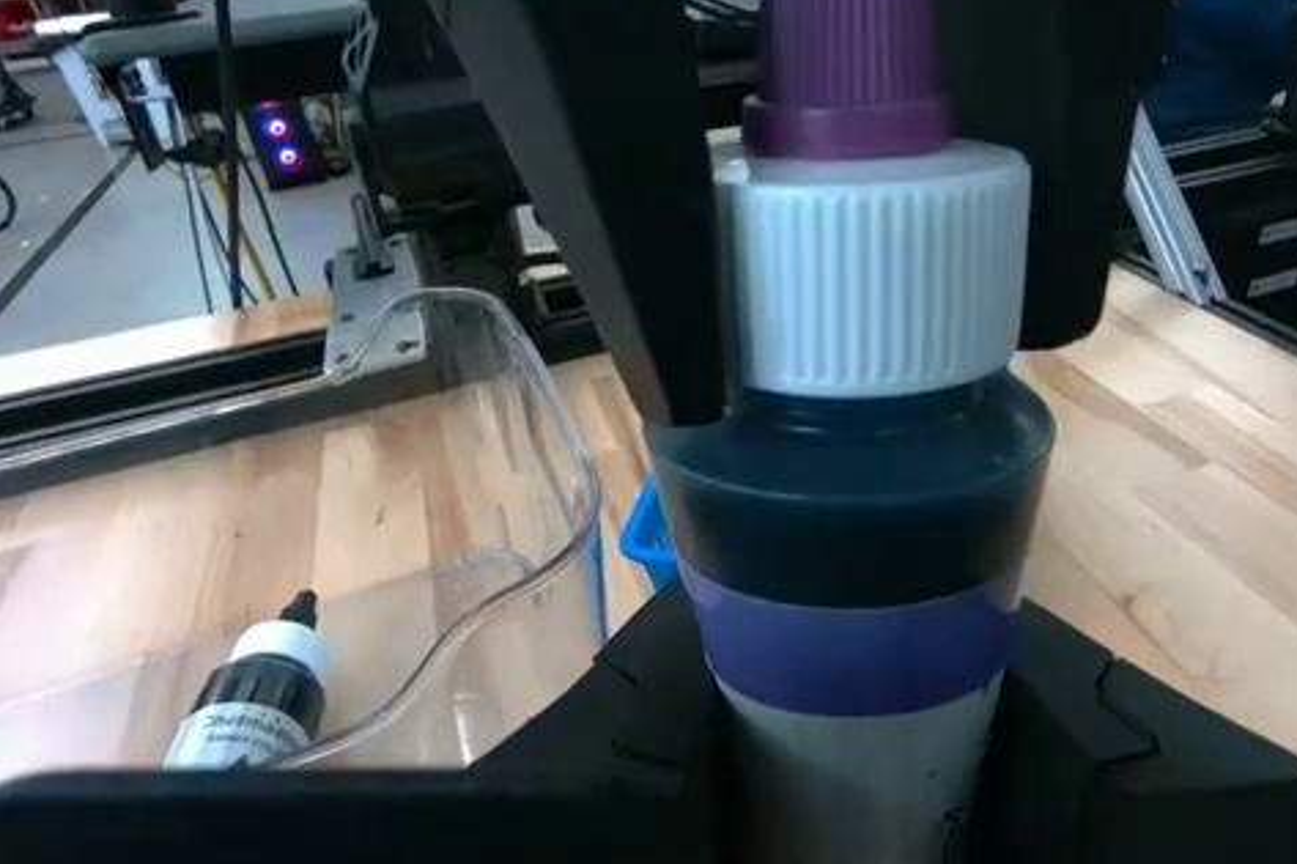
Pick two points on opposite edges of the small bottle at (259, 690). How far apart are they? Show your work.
Physical size ≈ 3.3 cm
Endpoints: (218, 666), (317, 725)
Size in the image = √((317 − 218)² + (725 − 666)²) = 115 px
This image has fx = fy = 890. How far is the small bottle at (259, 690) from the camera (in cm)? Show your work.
Depth = focal length × physical size ÷ size in the image = 890 × 3.3 ÷ 115 = 25.5 cm
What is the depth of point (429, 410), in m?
0.443
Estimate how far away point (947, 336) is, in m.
0.057
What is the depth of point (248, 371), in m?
0.469
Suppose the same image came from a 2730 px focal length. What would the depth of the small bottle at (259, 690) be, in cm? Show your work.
Depth = focal length × physical size ÷ size in the image = 2730 × 3.3 ÷ 115 = 78.3 cm
